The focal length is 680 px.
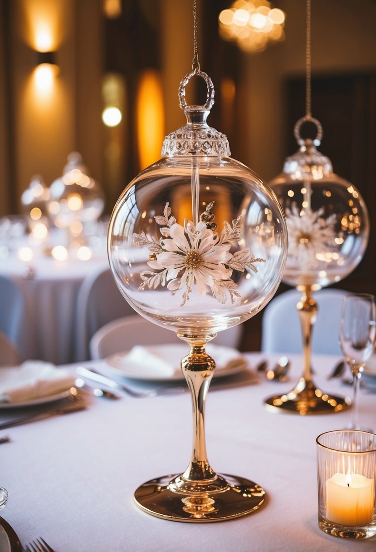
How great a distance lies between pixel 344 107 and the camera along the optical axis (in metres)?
7.48

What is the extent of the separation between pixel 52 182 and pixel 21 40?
4.73ft

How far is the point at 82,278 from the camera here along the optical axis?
3.20m

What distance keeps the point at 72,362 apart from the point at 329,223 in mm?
2024

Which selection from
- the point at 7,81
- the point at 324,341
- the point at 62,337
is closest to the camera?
the point at 324,341

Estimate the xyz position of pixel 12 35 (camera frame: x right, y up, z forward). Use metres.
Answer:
(-1.74, 2.38, 6.75)

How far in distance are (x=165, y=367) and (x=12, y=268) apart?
2.06 metres

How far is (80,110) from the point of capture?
7.21 m

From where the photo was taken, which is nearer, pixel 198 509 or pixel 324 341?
pixel 198 509

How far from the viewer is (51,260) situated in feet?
12.3

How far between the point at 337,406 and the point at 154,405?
0.36m

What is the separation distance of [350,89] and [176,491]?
714 cm

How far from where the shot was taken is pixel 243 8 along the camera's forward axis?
7180 mm

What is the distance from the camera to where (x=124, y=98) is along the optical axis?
7051mm

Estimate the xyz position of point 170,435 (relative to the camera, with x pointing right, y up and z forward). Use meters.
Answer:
(-0.03, -0.28, 1.20)

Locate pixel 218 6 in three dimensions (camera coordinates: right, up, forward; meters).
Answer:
(0.32, 2.82, 7.14)

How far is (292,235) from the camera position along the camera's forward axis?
1.36 meters

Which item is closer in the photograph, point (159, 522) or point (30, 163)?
point (159, 522)

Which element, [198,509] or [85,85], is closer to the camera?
[198,509]

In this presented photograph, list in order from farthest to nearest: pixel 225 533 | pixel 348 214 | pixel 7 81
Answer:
pixel 7 81 → pixel 348 214 → pixel 225 533

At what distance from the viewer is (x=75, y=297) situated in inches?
125

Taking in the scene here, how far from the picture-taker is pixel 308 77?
151cm

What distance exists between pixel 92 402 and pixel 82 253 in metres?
2.60
